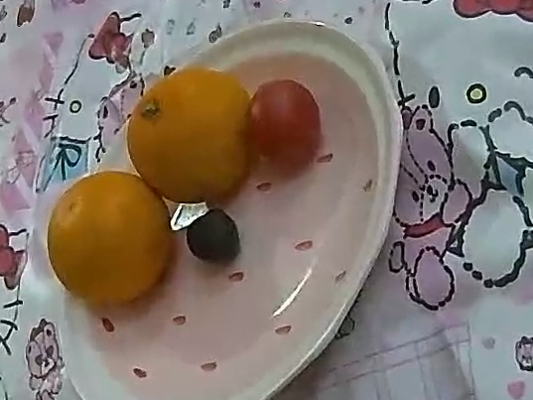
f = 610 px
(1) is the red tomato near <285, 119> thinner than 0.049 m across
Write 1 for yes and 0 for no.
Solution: 1
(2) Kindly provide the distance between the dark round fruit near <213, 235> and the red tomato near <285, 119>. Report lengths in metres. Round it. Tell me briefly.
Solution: Just about 0.06 m.
